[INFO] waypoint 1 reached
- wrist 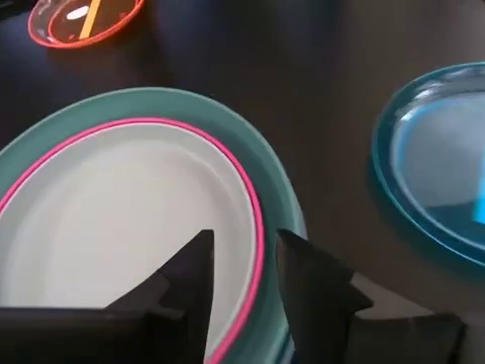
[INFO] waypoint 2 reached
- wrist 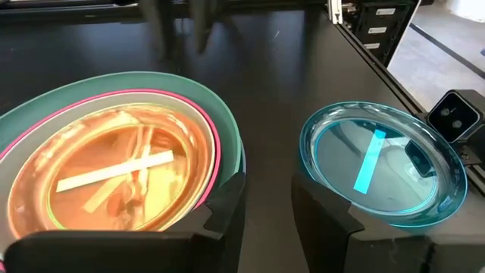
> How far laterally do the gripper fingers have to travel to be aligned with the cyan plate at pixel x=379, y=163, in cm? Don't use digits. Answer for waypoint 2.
right thirteen centimetres
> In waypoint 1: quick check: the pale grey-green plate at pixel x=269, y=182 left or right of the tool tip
right
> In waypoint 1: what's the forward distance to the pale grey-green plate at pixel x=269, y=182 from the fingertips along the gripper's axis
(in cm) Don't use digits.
ten centimetres
